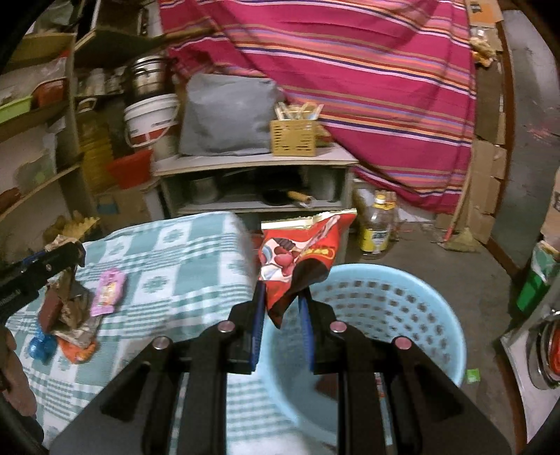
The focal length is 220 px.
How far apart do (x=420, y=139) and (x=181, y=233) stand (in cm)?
120.3

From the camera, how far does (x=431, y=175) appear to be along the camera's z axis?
40.62 inches

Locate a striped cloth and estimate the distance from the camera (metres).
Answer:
(368,70), 0.780 metres

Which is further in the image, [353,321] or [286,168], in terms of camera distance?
[286,168]

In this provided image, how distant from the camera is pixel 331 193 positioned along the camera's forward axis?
799 mm

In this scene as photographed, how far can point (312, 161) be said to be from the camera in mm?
685

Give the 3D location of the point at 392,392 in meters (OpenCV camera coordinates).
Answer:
(0.036, 0.052, 0.047)

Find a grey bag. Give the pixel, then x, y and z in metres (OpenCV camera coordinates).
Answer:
[228,116], at (-0.197, -0.425, 0.708)

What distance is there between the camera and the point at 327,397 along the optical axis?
1.011ft

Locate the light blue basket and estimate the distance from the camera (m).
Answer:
[385,315], 0.308 m

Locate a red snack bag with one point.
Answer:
(301, 252)

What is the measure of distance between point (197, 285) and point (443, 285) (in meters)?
1.110

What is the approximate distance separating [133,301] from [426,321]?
45.4cm

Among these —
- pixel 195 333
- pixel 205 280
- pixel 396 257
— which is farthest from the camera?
pixel 396 257

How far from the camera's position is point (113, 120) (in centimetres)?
77.4

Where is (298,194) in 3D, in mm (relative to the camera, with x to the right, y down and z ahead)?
(57, -115, 697)

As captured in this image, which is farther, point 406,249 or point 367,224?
point 406,249

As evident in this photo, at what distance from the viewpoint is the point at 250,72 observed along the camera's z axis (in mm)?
827

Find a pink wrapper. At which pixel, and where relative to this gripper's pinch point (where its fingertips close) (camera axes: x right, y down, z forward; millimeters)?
[109, 294], offset (-299, 76, 143)

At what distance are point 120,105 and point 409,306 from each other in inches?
56.85

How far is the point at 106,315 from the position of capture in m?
0.244

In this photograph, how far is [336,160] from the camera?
0.680 meters

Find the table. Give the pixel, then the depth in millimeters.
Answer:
(182, 252), 386 millimeters
